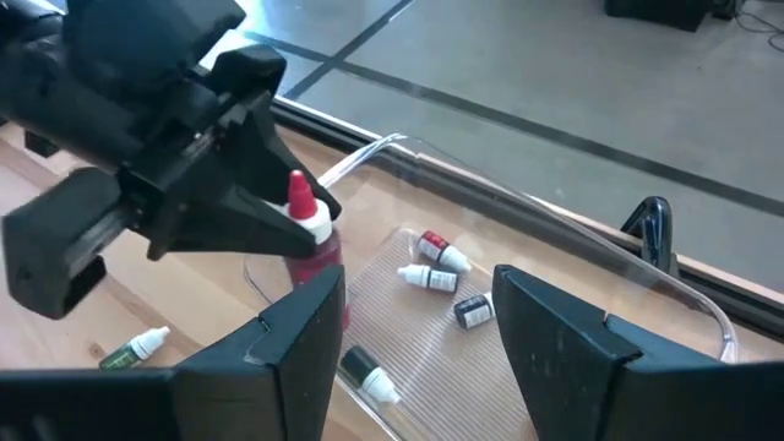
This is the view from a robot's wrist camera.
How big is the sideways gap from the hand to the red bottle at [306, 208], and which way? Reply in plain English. Close to 55 millimeters to the left.
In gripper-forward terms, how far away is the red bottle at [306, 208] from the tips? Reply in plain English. About 107 millimeters.
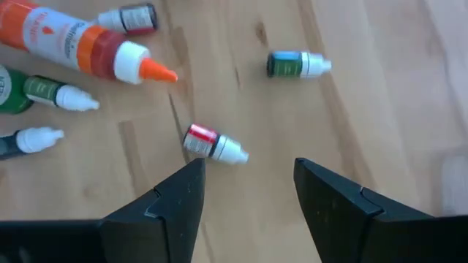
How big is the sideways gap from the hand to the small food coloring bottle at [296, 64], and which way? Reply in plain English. Close to 37 millimeters to the right.
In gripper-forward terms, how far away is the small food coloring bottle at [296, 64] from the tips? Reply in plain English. About 87 millimeters.
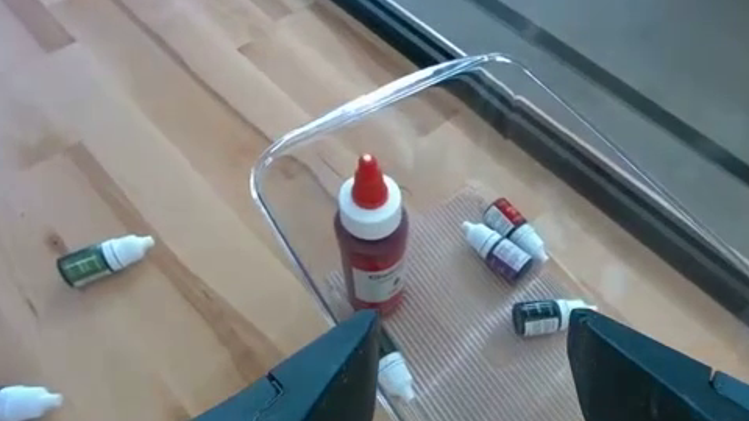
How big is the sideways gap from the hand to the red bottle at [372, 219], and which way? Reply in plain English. Close to 39 millimeters to the left.
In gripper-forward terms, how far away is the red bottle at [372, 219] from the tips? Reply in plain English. About 113 millimeters.
